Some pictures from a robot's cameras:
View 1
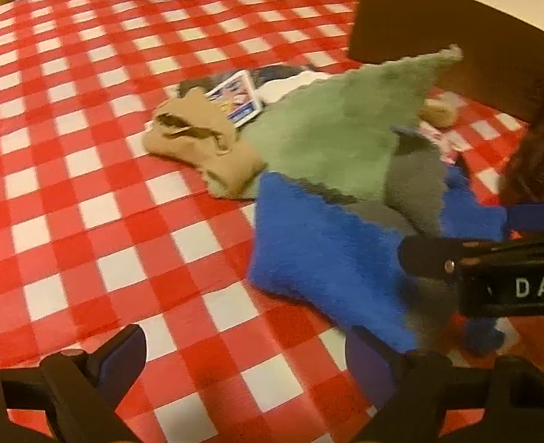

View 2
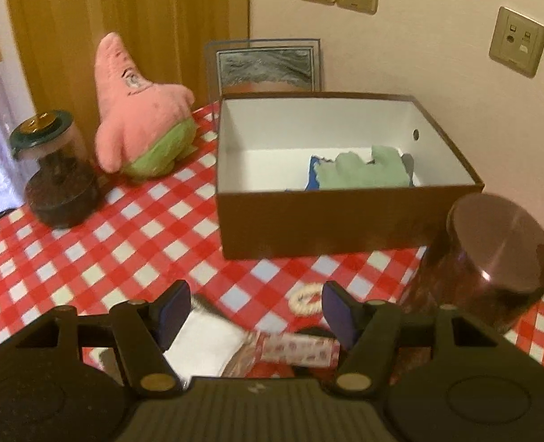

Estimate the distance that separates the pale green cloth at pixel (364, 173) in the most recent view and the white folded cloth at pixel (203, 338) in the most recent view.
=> 32.2 cm
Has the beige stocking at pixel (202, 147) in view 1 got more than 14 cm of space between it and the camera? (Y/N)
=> Y
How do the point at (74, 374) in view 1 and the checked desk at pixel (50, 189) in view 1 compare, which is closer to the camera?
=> the point at (74, 374) in view 1
